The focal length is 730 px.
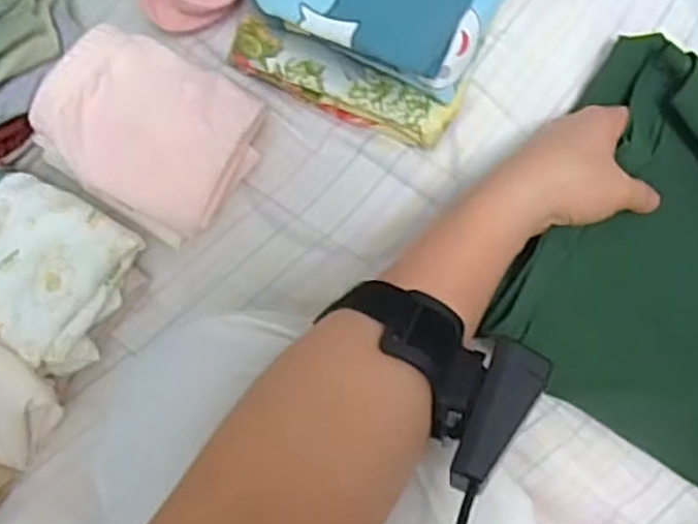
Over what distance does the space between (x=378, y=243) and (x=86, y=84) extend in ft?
0.606

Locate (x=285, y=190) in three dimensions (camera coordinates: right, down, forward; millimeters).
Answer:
(-36, -45, 467)

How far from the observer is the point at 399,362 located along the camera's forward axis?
31.7 centimetres

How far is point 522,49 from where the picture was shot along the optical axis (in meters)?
0.457

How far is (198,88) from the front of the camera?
439mm

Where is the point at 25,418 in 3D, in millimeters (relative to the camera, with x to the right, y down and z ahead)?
(-171, 85, 435)

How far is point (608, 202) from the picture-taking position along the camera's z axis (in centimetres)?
38.6

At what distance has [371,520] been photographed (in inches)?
12.15

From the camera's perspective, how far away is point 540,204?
36.6 centimetres

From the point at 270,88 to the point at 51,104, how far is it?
0.120m

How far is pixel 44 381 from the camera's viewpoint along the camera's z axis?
44.3 cm

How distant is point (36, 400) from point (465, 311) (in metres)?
0.244

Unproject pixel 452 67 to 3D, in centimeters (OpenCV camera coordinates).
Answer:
(6.1, -11.1, 41.4)

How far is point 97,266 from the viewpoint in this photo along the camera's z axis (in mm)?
433

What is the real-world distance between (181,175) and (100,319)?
0.094 metres

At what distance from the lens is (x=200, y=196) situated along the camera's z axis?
432mm

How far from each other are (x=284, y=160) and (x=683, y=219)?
25.3 cm
